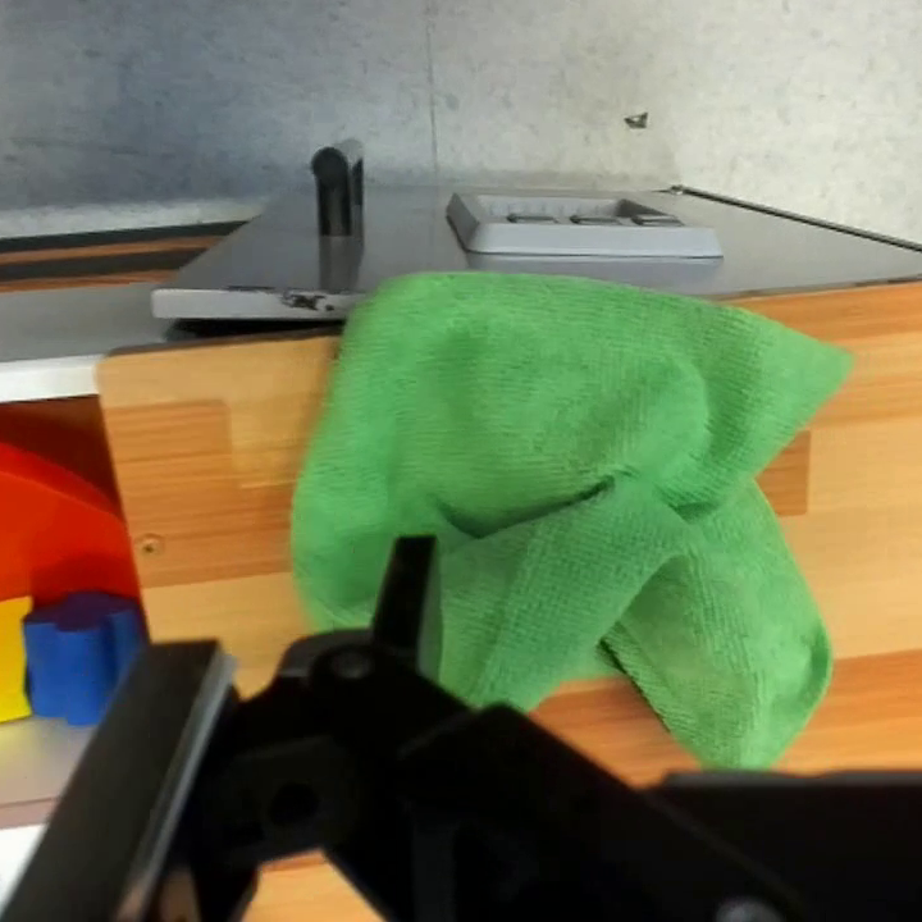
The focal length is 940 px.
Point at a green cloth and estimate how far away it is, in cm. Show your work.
Position in the image: (558, 420)
Opposite edges: (316, 431), (791, 554)
Size in pixels = √((791 − 316)² + (554 − 431)²) = 491 px
Real size ≈ 15.7 cm
Depth = focal length × real size / size in pixels = 940 × 15.7 / 491 = 30.1 cm
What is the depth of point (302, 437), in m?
0.305
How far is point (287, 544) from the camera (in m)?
0.316
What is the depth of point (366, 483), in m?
0.290
